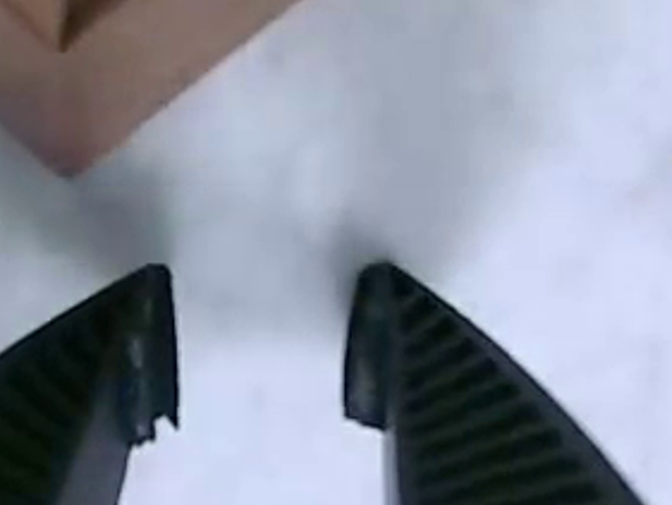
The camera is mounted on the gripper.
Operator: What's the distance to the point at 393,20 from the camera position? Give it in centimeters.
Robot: 10.1 centimeters.
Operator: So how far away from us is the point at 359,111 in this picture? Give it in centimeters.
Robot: 10.6 centimeters.
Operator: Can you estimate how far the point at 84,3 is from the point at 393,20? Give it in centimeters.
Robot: 2.9 centimeters.
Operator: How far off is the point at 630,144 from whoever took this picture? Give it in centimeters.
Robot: 10.9 centimeters.
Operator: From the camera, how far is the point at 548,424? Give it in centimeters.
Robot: 10.2 centimeters.
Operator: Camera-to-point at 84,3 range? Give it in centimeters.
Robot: 9.3 centimeters.
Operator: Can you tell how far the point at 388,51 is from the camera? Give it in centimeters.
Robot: 10.3 centimeters.
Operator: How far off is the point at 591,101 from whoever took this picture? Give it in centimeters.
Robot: 10.6 centimeters.
